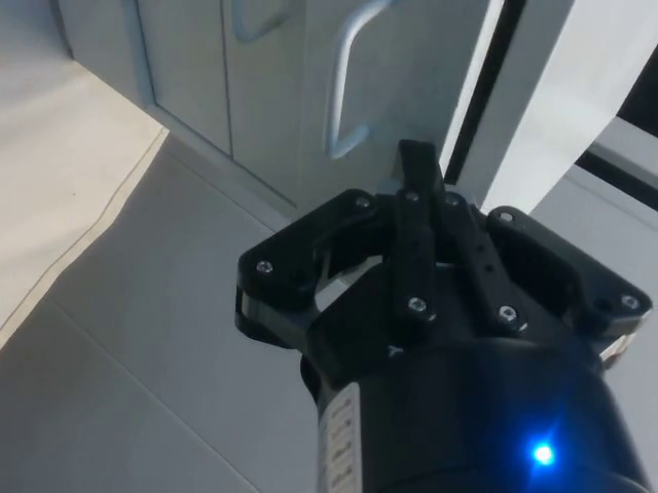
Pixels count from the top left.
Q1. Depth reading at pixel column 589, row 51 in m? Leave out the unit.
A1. 0.273

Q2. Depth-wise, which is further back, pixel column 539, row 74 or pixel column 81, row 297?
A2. pixel column 81, row 297

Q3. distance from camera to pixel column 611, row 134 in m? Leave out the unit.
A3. 1.247

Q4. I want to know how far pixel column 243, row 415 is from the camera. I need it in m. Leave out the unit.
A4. 1.157

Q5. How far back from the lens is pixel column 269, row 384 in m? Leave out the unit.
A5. 1.155

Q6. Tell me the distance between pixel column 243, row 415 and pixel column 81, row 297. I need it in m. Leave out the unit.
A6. 0.432

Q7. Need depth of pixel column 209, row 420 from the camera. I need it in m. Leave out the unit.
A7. 1.171

